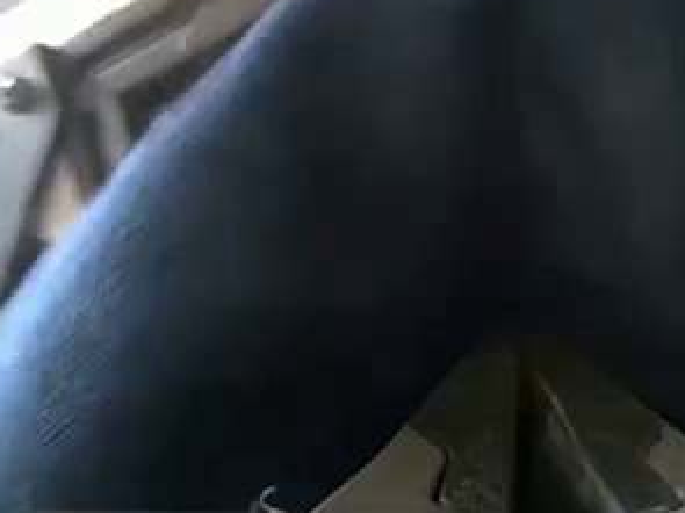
Is the surface at (277, 486) in excess of 0.053 metres from the lens? -> Yes.
How far does the camera sit from the surface at (453, 291)? (Unit: m) Number only. -> 0.11
Guess how far the surface at (193, 121) is from the lens. (Unit: m) Number only. -> 0.11
